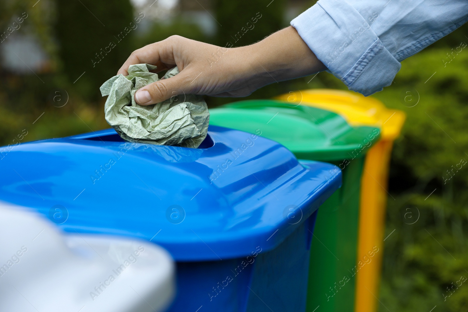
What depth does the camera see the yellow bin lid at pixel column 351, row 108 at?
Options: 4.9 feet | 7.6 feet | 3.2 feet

4.9 feet

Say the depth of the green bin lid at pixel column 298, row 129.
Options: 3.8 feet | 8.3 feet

3.8 feet

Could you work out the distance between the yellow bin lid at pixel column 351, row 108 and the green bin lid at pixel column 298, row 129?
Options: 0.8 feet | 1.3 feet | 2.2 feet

1.3 feet

